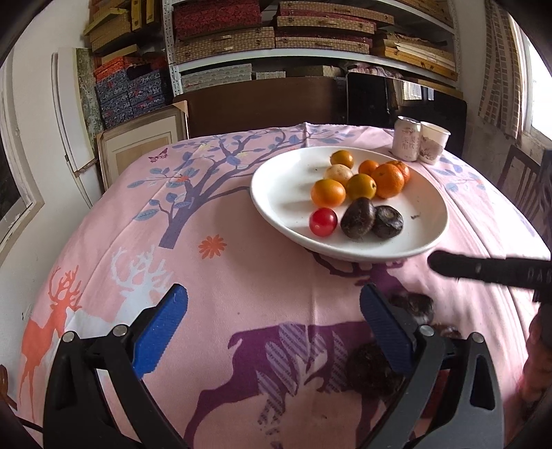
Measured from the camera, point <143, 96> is 927 millimeters away.
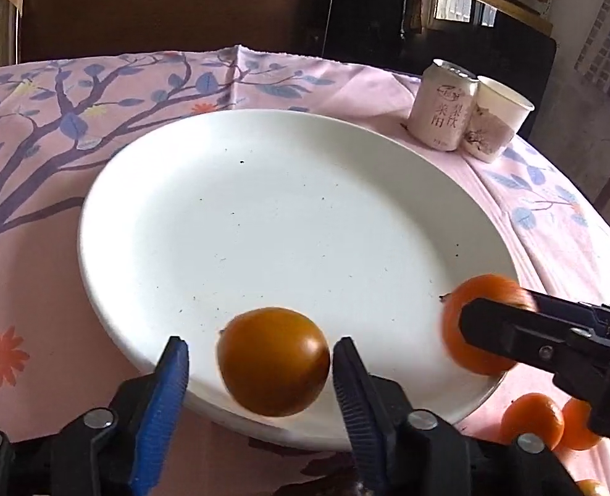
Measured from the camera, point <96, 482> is 52 millimeters away.
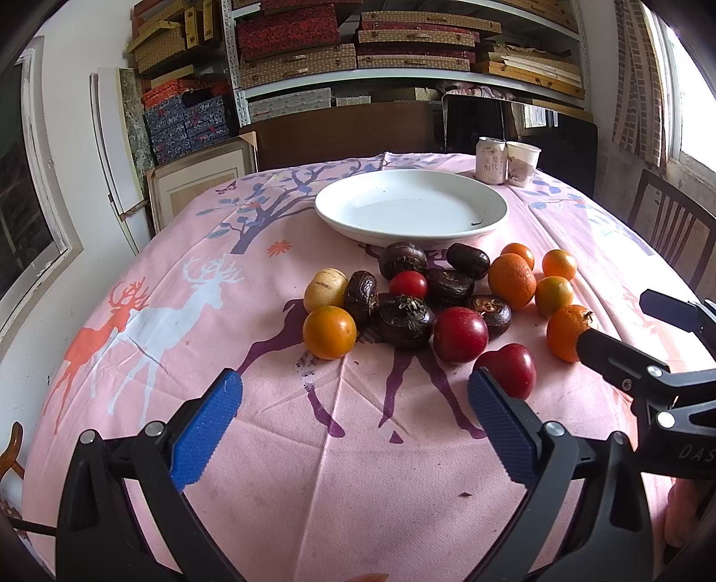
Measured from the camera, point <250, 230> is 380 millimeters away.
